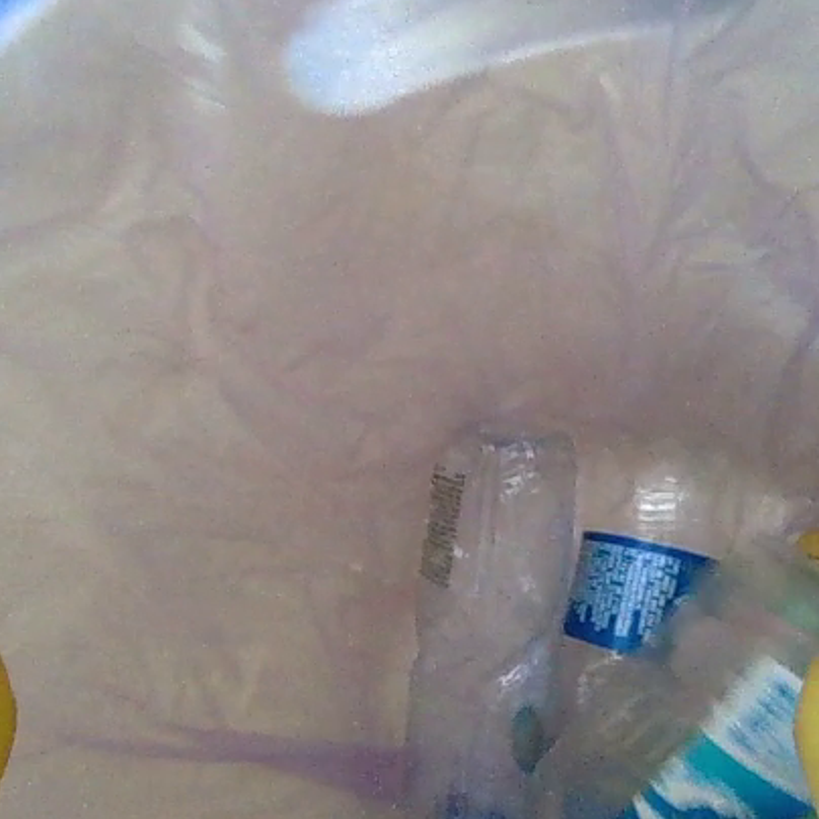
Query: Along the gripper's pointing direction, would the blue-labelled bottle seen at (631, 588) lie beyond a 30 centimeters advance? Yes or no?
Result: No.
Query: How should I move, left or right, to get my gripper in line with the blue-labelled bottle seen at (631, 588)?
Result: Right.
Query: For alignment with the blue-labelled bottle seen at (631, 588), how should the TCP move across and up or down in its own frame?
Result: Right 8.1 centimeters, down 11.2 centimeters.
